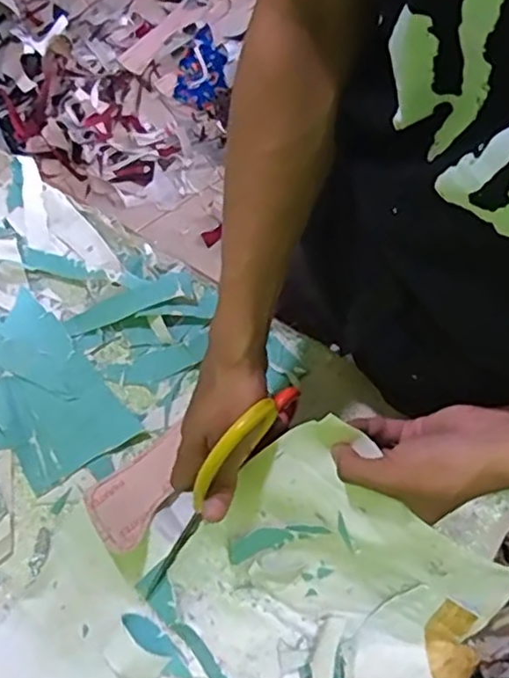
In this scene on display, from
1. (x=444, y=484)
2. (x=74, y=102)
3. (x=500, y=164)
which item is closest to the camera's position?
(x=500, y=164)

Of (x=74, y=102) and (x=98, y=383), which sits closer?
(x=98, y=383)

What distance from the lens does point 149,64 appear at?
5.491 ft

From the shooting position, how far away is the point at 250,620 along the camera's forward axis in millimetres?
574

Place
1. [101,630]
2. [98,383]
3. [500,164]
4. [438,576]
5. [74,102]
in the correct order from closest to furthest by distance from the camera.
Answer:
[500,164] < [438,576] < [101,630] < [98,383] < [74,102]

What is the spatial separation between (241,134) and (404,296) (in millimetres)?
152

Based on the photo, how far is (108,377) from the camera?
667mm

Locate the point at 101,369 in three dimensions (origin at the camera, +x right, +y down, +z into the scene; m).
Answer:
(-0.150, 0.028, 0.669)

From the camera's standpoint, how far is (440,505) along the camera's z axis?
452 mm

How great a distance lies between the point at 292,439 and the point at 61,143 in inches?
53.07

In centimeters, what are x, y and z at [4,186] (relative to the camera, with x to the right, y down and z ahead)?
(-27.4, -16.9, 73.2)

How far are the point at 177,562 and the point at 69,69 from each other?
57.64 inches

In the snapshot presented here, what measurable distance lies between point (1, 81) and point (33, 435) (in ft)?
4.323

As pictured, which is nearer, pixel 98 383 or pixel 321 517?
pixel 321 517

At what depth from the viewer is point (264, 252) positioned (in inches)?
18.14

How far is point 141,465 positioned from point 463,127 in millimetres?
425

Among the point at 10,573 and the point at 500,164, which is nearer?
the point at 500,164

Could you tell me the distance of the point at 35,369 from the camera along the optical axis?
0.659 meters

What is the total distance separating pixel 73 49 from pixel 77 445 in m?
1.362

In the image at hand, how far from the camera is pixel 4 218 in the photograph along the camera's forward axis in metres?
0.709

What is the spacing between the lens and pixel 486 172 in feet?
0.984

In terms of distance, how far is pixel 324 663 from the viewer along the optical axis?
0.529 metres

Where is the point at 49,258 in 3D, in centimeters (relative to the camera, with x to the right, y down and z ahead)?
(-21.3, -8.5, 69.7)
